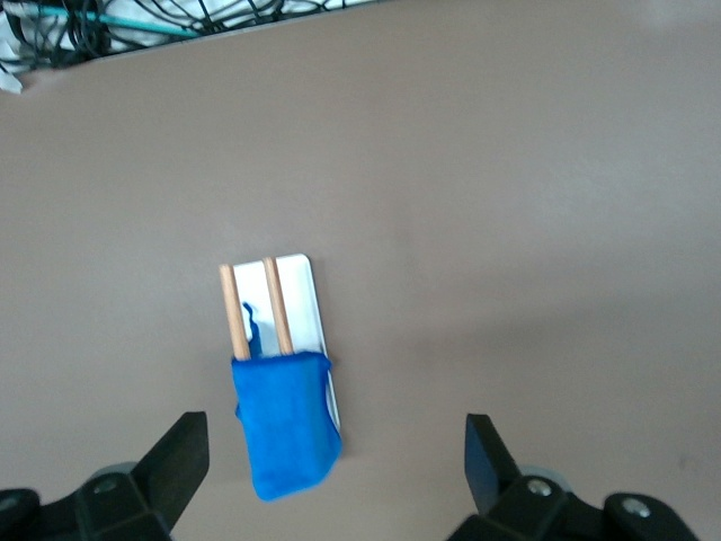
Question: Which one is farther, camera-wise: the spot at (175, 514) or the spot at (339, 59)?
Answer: spot at (339, 59)

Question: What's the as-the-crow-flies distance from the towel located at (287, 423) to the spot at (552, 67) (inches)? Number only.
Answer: 22.3

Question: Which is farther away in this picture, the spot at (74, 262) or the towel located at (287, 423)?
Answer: spot at (74, 262)

